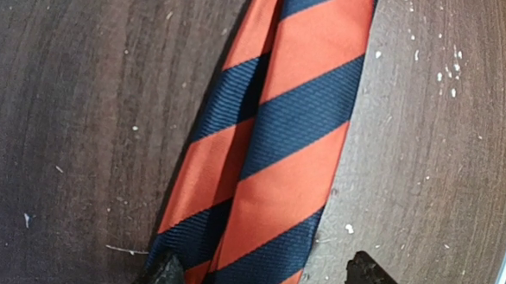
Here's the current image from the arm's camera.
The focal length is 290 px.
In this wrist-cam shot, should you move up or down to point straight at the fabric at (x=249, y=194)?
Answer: Up.
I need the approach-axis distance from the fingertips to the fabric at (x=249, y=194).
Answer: 1.0 cm.
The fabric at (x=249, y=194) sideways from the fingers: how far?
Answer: Left 0.5 cm.
